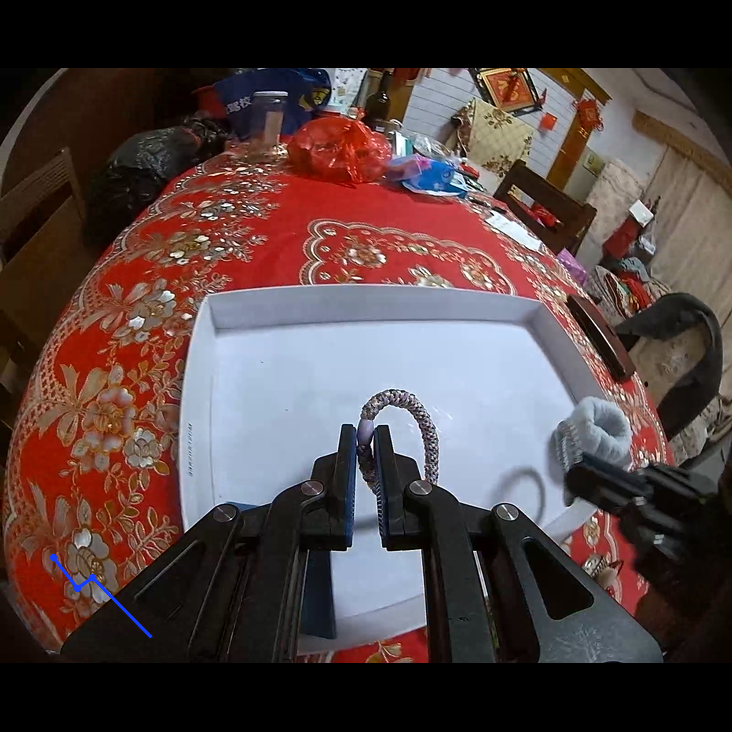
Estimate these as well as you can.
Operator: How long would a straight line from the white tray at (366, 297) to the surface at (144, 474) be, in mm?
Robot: around 198mm
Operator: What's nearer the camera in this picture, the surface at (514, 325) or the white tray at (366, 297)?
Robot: the white tray at (366, 297)
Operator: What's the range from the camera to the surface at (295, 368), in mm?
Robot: around 187mm
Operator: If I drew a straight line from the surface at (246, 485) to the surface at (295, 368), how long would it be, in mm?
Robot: around 83mm
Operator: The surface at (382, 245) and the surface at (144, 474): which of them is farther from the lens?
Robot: the surface at (382, 245)
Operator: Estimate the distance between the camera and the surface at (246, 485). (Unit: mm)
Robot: around 136mm
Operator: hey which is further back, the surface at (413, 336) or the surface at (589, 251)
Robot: the surface at (589, 251)
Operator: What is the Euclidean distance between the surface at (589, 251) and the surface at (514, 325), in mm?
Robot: around 3534mm
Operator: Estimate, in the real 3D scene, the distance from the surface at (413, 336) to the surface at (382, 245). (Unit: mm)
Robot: around 150mm
